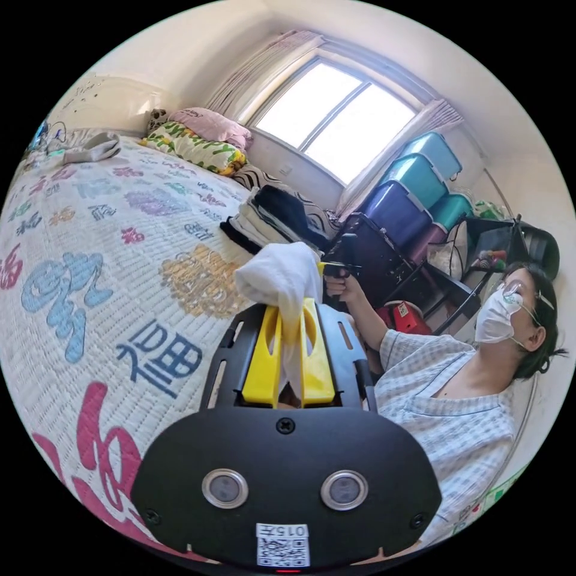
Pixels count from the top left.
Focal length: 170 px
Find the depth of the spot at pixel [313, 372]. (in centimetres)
7.1

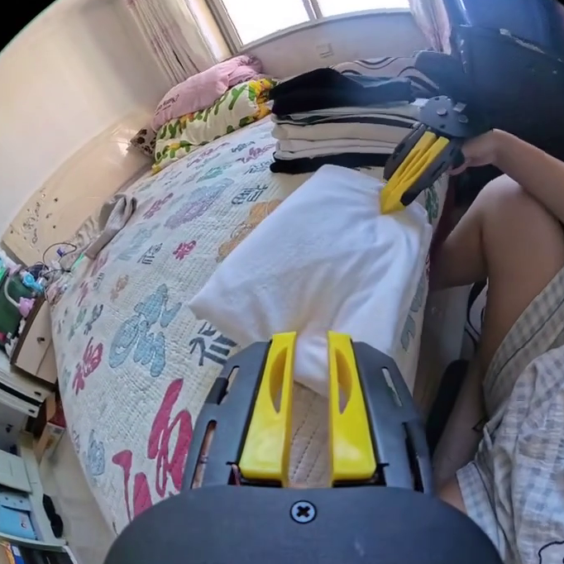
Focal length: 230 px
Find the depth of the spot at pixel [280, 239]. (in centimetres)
24.2

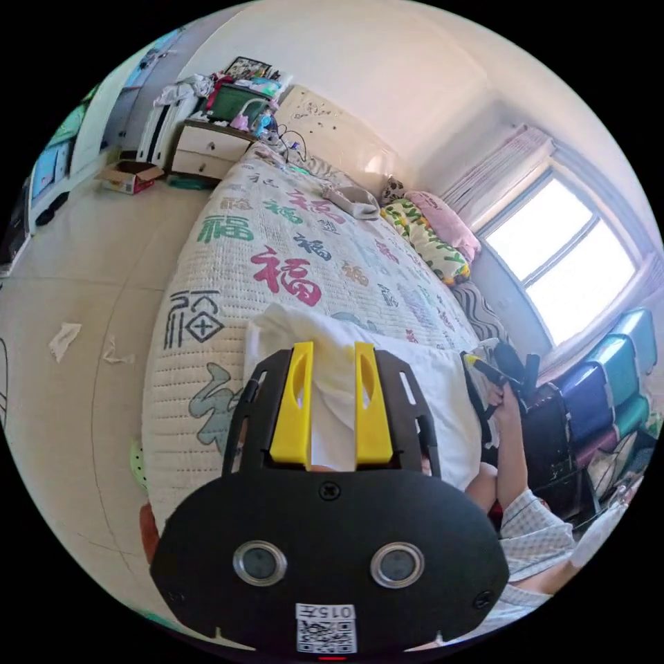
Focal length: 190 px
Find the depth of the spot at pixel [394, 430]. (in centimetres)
6.9

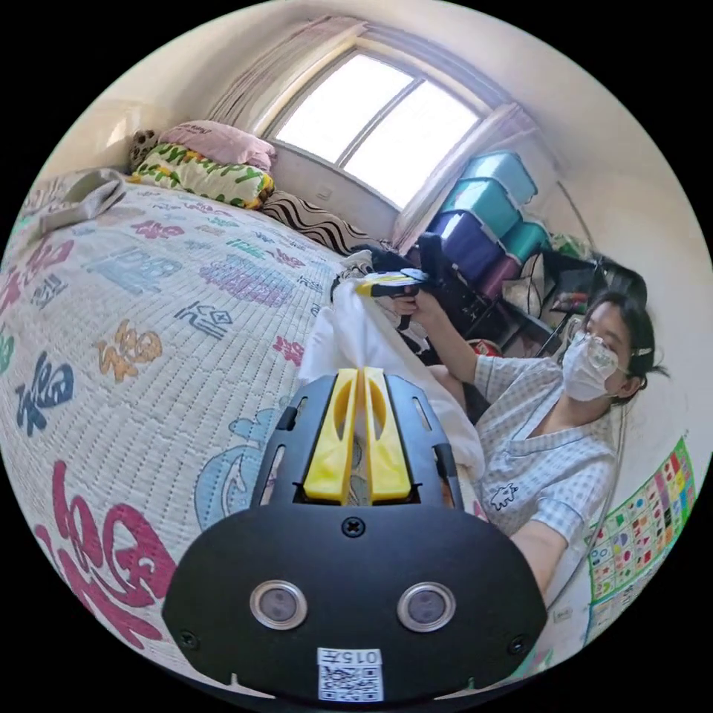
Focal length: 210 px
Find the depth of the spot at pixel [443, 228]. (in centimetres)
132.6

